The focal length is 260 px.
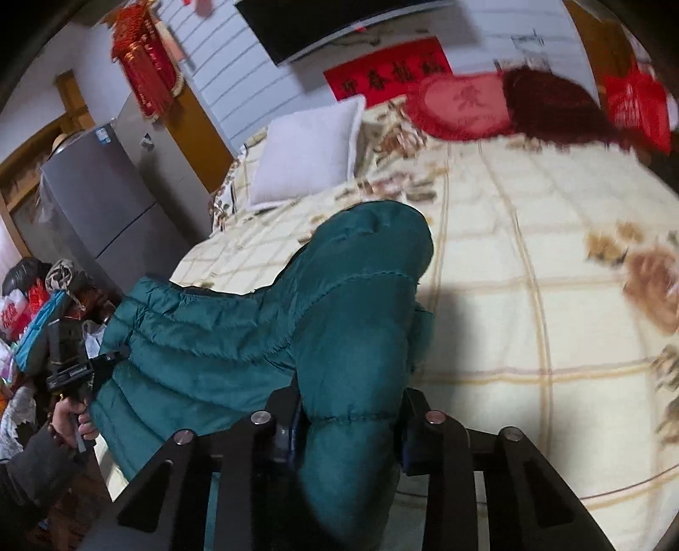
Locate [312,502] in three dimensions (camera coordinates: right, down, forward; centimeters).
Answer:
(-0.9, 6.4, 6.4)

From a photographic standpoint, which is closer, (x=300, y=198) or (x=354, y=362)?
(x=354, y=362)

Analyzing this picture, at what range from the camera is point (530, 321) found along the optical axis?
0.18 metres

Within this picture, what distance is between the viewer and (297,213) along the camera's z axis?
0.63m

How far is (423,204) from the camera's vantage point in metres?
0.39

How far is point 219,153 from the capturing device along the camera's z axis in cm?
112.5

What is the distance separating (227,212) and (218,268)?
20.04 inches

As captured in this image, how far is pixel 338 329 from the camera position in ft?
0.30

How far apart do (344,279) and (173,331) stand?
9.52 inches

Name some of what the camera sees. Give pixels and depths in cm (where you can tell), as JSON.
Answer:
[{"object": "grey fridge", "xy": [102, 204]}, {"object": "jacket", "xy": [348, 305], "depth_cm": 9.8}]

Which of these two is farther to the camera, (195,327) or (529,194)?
(529,194)

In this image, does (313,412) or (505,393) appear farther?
(505,393)

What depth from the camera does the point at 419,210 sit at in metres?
0.38

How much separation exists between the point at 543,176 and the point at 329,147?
58.4 cm

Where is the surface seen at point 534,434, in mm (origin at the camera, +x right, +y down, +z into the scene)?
(124, 86, 118)

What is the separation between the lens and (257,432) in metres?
0.07

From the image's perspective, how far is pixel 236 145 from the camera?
3.619 ft
